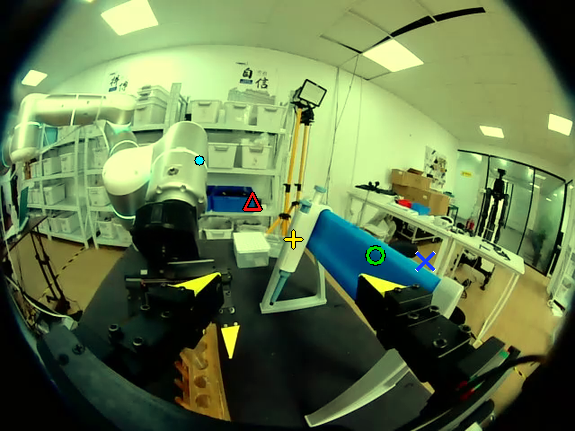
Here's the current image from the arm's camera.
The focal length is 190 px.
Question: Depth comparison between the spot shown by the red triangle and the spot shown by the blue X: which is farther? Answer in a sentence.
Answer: The spot shown by the blue X is farther.

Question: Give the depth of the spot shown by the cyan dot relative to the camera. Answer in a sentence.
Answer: It's roughly 0.264 metres from the lens.

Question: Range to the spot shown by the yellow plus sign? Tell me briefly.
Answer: 0.285 metres, roughly.

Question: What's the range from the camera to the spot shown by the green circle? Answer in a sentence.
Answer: The camera is 0.175 metres from the spot shown by the green circle.

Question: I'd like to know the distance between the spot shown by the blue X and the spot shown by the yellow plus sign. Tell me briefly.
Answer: Around 2.757 metres.

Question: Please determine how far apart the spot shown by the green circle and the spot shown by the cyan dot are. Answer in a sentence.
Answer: I get 0.273 metres.

